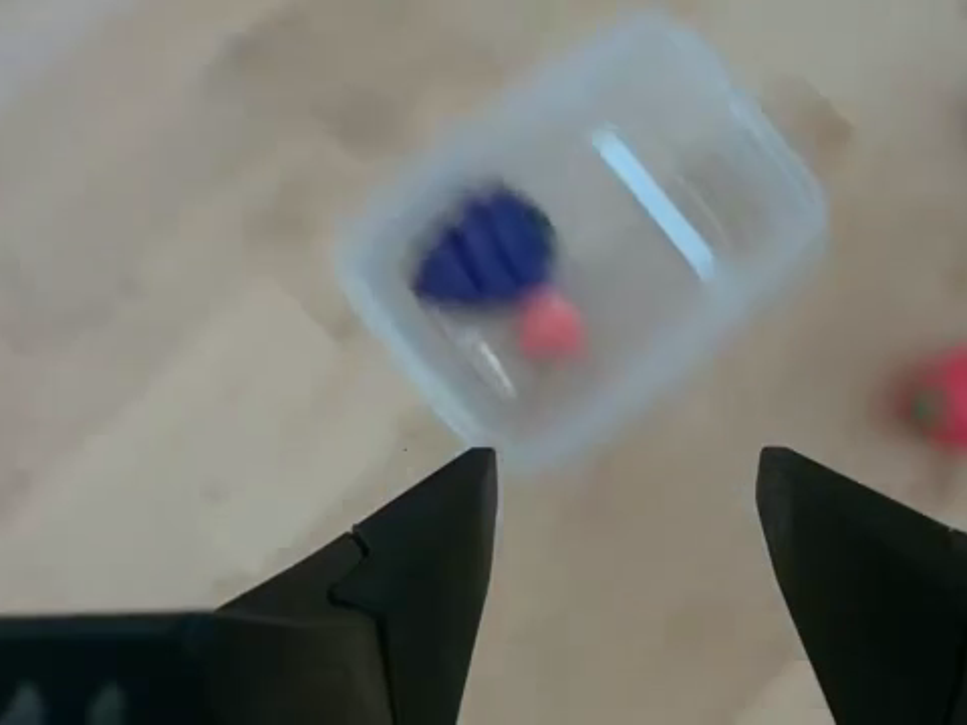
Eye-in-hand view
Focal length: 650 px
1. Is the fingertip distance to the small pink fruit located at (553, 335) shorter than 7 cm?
no
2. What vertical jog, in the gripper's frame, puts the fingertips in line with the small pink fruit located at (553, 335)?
down: 2.5 cm
